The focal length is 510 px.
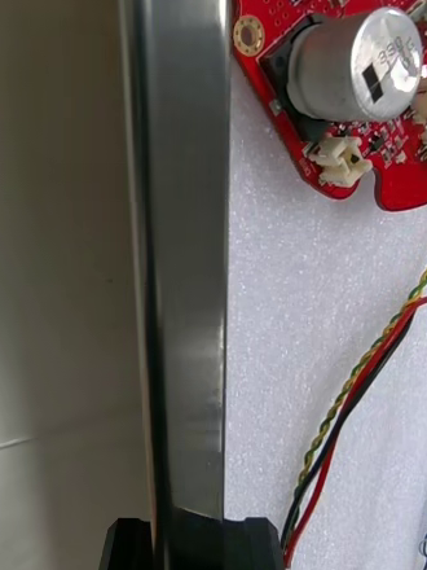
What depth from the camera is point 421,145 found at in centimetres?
16.1

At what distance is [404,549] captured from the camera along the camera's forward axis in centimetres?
27.8

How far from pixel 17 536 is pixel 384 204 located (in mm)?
141

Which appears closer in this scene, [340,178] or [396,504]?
[340,178]

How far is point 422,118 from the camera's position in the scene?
0.512ft

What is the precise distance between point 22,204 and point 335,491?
0.582 ft

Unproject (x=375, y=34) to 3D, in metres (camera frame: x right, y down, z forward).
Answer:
(0.036, -0.056, 0.114)

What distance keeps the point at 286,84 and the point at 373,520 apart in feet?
0.68

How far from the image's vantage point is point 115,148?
108 millimetres

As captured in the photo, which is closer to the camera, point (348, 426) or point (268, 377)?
point (268, 377)

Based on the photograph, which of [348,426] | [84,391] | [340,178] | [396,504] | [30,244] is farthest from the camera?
[396,504]

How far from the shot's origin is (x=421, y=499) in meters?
0.27

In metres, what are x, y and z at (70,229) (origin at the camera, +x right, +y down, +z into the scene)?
(-0.031, -0.012, 0.108)

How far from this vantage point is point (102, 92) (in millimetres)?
102

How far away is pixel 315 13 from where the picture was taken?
124 millimetres

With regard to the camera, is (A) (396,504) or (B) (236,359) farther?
(A) (396,504)

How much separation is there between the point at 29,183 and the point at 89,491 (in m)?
0.09

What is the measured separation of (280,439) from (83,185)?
11.7 cm

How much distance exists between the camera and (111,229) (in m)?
0.11

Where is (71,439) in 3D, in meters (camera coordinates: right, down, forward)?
(-0.036, 0.039, 0.127)

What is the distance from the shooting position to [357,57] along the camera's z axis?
0.11m

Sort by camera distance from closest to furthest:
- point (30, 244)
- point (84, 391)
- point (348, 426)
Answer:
1. point (30, 244)
2. point (84, 391)
3. point (348, 426)

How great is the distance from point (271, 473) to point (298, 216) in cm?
9.6
